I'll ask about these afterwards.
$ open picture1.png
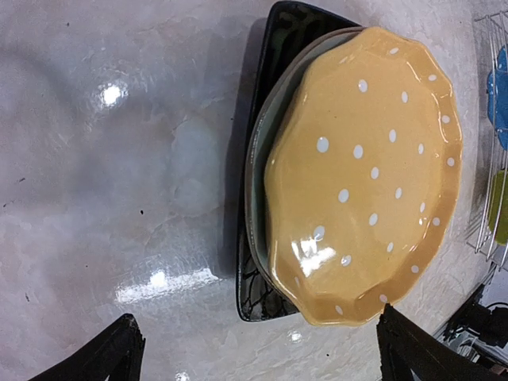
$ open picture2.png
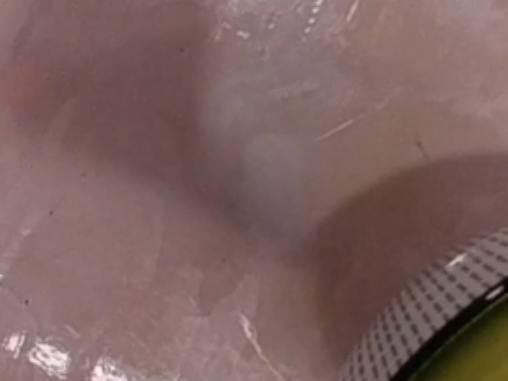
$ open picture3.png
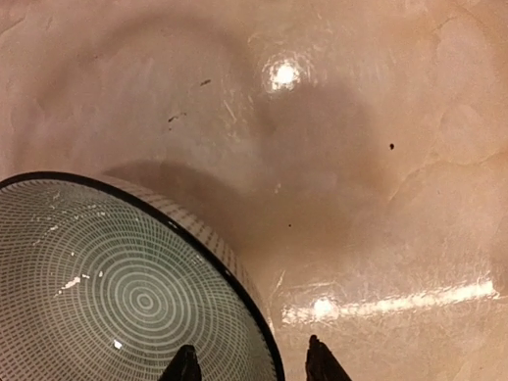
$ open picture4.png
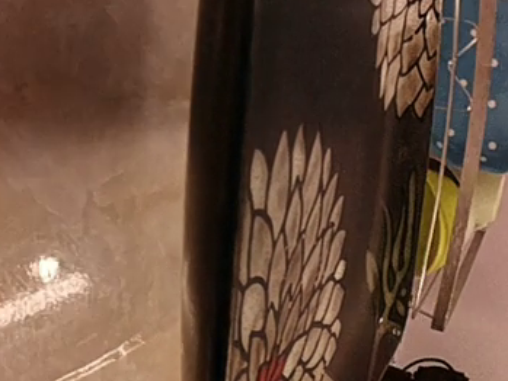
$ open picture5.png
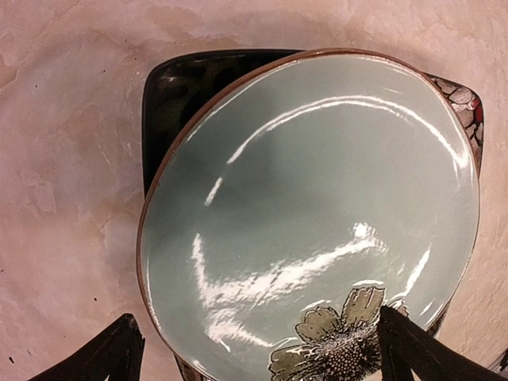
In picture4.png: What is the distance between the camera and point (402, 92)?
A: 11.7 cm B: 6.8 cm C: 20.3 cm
C
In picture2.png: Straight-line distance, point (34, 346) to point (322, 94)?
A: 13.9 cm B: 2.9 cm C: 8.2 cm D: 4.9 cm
C
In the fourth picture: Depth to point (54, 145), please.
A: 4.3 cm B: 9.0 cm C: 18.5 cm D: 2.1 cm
C
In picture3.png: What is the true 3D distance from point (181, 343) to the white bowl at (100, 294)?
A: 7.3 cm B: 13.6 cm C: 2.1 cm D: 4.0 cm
D
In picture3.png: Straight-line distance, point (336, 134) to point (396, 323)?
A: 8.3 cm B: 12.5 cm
A
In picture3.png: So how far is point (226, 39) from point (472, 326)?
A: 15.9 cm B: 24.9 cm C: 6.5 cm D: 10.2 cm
A
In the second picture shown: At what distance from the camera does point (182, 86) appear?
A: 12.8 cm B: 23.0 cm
A
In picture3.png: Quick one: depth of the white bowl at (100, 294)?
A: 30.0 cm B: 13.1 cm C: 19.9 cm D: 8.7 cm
B
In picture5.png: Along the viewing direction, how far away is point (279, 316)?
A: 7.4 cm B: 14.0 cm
B
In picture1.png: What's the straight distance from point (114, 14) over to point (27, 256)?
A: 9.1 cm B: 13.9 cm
B
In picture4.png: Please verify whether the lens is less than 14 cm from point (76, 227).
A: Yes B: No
B
